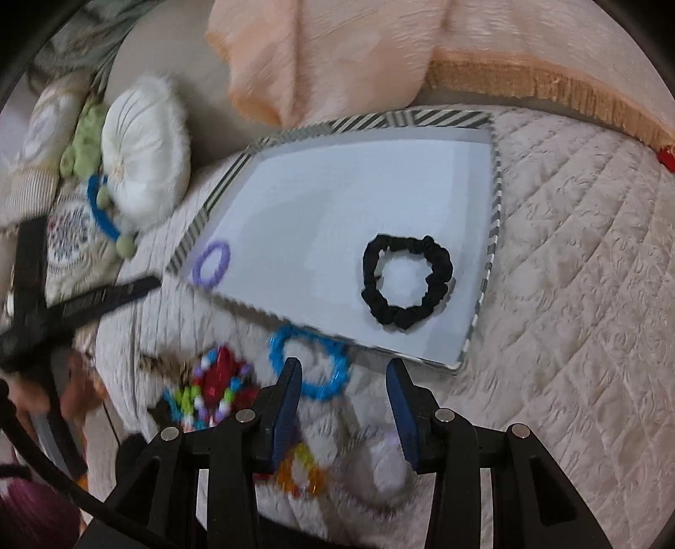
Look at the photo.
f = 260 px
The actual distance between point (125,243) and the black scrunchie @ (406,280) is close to 69.6 cm.
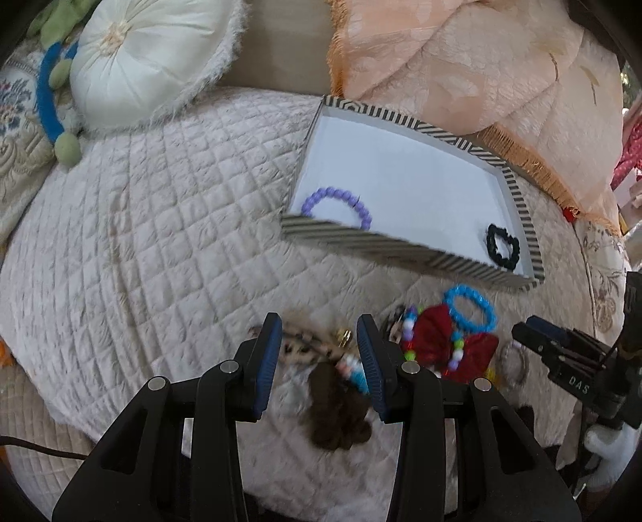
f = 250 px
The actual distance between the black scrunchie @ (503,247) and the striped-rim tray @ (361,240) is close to 22.0 cm.
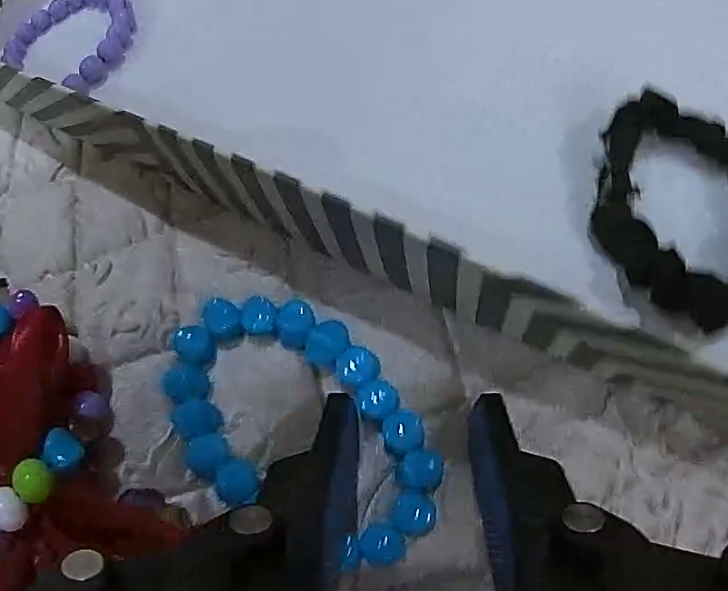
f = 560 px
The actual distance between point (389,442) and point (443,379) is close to 2.0 cm.
